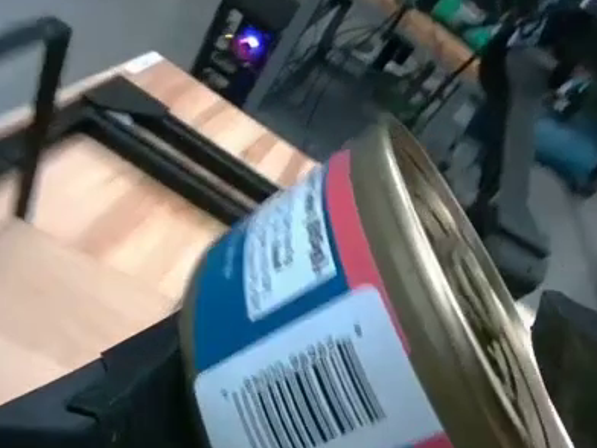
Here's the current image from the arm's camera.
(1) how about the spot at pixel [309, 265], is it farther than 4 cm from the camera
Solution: Yep.
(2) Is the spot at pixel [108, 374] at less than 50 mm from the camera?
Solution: Nope.
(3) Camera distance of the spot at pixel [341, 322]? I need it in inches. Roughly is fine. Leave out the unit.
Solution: 3
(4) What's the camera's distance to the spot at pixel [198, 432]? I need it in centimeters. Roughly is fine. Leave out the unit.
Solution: 8
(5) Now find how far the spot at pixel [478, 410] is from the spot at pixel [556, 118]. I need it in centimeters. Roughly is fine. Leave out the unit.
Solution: 218
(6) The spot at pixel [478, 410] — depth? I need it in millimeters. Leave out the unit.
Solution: 62
